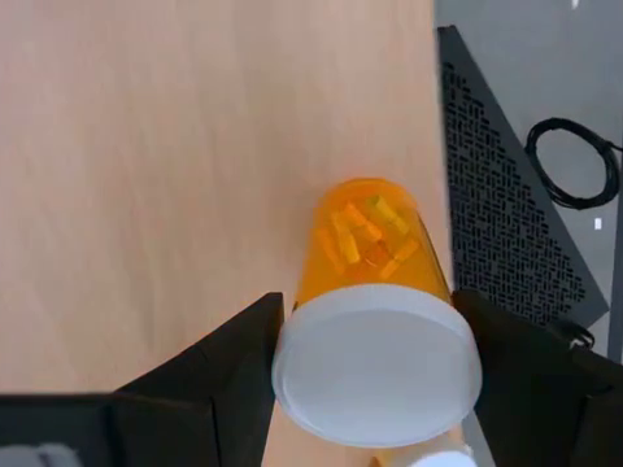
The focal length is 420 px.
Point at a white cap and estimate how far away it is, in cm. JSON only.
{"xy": [377, 375], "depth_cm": 8.3}
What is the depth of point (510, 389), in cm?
7.6
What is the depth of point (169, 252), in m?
0.141
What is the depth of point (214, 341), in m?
0.075
